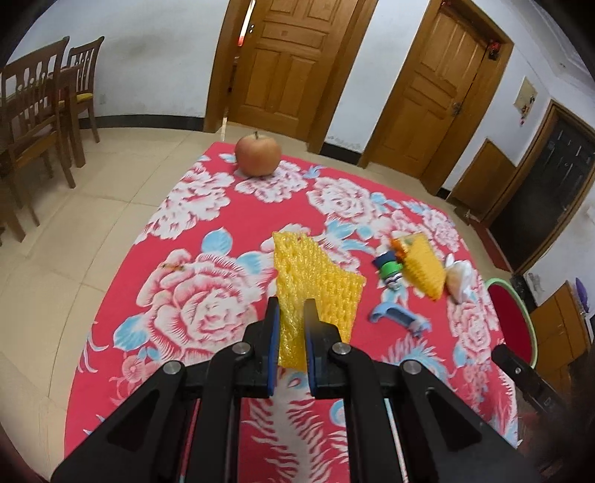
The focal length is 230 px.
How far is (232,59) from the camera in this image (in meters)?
1.29

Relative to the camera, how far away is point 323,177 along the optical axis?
39.3cm

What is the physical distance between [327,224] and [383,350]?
0.17 m

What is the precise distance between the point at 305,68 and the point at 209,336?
197.6 cm

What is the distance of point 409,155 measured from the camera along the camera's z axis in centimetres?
200.1

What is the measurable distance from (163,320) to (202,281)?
5.3 cm

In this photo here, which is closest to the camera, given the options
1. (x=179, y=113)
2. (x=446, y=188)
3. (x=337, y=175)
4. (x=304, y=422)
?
(x=304, y=422)

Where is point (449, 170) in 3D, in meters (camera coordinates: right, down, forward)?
(1.543, -0.748, 1.809)

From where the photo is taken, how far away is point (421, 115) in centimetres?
165.9

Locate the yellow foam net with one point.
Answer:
(316, 286)

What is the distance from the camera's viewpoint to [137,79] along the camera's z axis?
114.5 centimetres

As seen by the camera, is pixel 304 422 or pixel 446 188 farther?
pixel 446 188

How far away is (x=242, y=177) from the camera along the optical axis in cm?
32.8

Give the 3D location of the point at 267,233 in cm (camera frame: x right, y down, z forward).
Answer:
(-3.1, -1.4, 26.1)

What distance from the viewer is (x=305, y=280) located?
0.13 metres

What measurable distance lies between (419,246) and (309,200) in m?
0.17

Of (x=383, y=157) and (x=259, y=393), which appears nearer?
(x=259, y=393)

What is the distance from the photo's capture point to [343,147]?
175.5 cm
